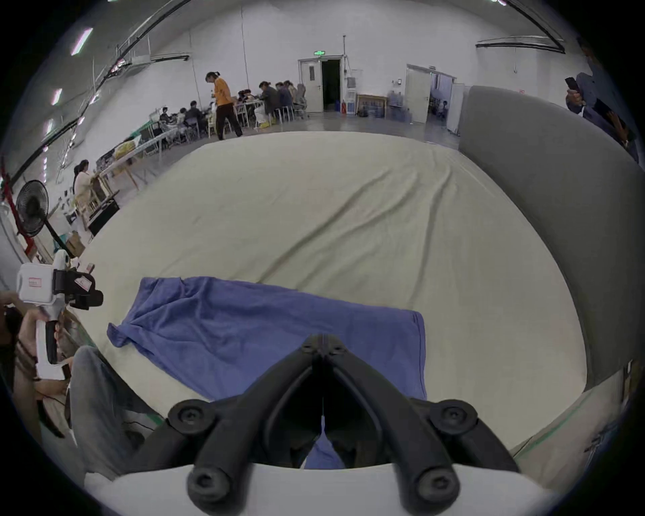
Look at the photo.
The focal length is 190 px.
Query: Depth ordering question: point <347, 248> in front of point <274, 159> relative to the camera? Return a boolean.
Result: True
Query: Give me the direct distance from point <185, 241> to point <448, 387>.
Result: That's roughly 0.611 meters.
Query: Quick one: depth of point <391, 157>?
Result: 0.712 meters, roughly.
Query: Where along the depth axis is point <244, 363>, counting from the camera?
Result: Looks like 0.176 meters.
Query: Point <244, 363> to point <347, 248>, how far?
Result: Looks like 0.268 meters.
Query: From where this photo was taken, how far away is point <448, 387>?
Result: That's 0.191 meters.
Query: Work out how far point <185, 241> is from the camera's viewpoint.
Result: I'd say 0.406 meters.
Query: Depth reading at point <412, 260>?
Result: 0.340 meters from the camera.
